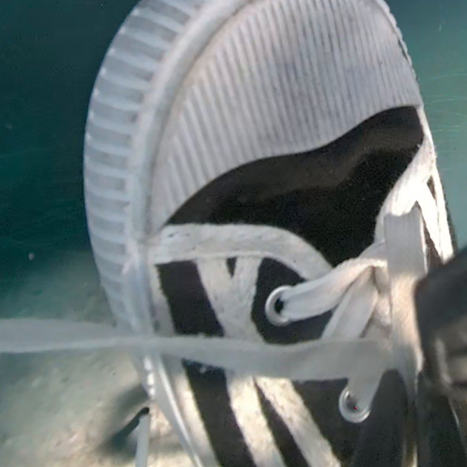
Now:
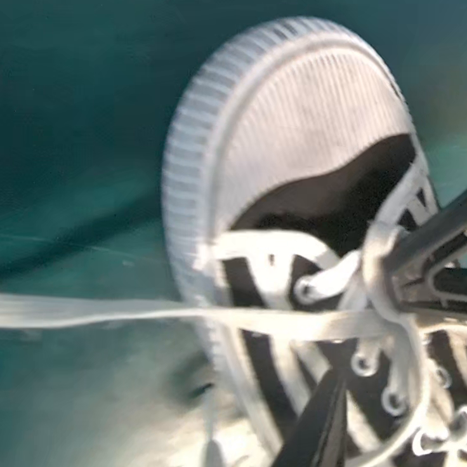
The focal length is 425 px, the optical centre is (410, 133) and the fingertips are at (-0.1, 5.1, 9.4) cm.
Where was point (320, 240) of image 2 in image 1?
[300, 239]
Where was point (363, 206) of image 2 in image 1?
[361, 197]
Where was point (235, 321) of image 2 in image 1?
[178, 351]
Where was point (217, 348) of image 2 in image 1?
[149, 384]
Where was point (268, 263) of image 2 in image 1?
[225, 269]
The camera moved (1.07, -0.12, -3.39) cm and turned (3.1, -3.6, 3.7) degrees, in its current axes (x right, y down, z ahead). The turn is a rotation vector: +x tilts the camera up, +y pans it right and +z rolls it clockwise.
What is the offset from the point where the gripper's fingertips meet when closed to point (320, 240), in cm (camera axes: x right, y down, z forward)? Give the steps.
Match in image 1: (300, 239)
Lens distortion: small
Corrected for the turn = (300, 239) rotated by (-3.1, 3.6, -3.7) degrees = (334, 268)
Shift in y = 268 - 240 = 28 px
Pixels from centre = 268 - 133 = 135 px
Depth = (focal length × move down - pixels from centre × move ahead) / shift = (425 × (-0.12) - 135 × (-3.39)) / 28 = (-51 - (-457.65)) / 28 = 406.65 / 28 = 14.5 cm
Right of the camera ≈ -3.1 cm
Down from the camera ≈ 3.4 cm
From the fingertips = (right, down, depth) - fingertips = (-3.1, 3.4, 14.5) - (-0.1, 5.1, 9.4) = (-3.0, -1.7, 5.1) cm
Is that point where the fingertips would close? no
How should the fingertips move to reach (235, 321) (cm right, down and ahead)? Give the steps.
Match in image 1: (178, 351)
Lens distortion: small
Corrected for the turn = (178, 351) rotated by (-3.1, 3.6, -3.7) degrees = (220, 387)
Shift in y = 387 - 321 = 66 px
Pixels from centre = 387 - 133 = 254 px
Depth = (focal length × move down - pixels from centre × move ahead) / shift = (425 × (-0.12) - 254 × (-3.39)) / 66 = (-51 - (-861.06)) / 66 = 810.06 / 66 = 12.3 cm
Right of the camera ≈ -5.1 cm
Down from the camera ≈ 5.0 cm
From the fingertips = (right, down, depth) - fingertips = (-5.1, 5.0, 12.3) - (-0.1, 5.1, 9.4) = (-5.0, -0.1, 2.9) cm
Is that point where the fingertips would close? no
